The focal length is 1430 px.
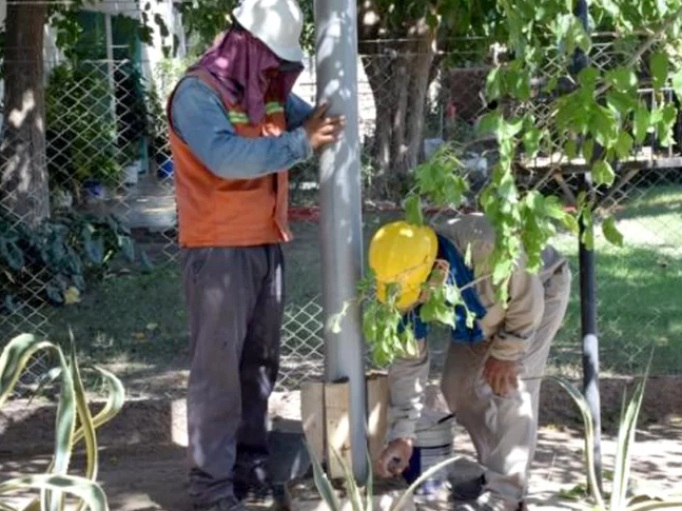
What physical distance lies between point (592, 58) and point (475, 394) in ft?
5.99

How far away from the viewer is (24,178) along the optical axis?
1031 cm

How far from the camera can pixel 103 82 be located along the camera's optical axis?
11920 millimetres

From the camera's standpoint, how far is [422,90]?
8.14m

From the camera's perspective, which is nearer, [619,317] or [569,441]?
[569,441]

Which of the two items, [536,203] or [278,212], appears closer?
[536,203]

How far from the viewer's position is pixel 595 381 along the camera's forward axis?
5.56 metres

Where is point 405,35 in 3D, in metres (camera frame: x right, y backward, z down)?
(0.42, -9.28, -1.43)

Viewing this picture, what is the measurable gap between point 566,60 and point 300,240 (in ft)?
19.9

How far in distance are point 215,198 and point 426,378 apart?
1037 mm

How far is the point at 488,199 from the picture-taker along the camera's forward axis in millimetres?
3981

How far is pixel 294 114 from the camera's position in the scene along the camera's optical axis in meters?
5.70

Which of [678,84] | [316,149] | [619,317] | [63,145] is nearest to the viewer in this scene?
[678,84]

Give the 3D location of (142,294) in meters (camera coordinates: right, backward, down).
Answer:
(-1.48, -10.69, 0.29)

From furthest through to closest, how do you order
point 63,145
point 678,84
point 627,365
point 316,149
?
point 63,145 > point 627,365 > point 316,149 > point 678,84

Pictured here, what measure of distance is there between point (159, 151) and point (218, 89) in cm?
520

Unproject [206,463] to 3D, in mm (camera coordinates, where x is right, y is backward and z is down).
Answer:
(-511, -5423, 787)

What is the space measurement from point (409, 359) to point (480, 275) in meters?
0.59

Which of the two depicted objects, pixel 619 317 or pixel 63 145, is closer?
pixel 619 317

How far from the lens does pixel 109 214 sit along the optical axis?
11.7 meters

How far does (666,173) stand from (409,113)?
15.9ft

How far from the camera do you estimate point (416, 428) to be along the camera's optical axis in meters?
5.50

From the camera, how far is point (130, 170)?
49.1 feet
